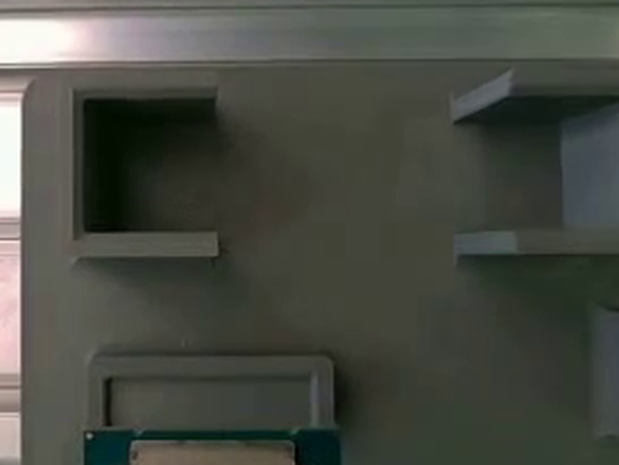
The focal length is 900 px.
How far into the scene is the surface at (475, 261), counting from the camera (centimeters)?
~23.3 cm

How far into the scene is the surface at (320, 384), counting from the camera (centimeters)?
~21.6 cm

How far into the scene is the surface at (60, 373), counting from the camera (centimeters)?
~21.7 cm

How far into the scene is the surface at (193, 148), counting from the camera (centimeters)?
~22.4 cm

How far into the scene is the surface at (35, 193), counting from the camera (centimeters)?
~21.9 cm

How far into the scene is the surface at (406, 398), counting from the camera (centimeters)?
~23.0 cm

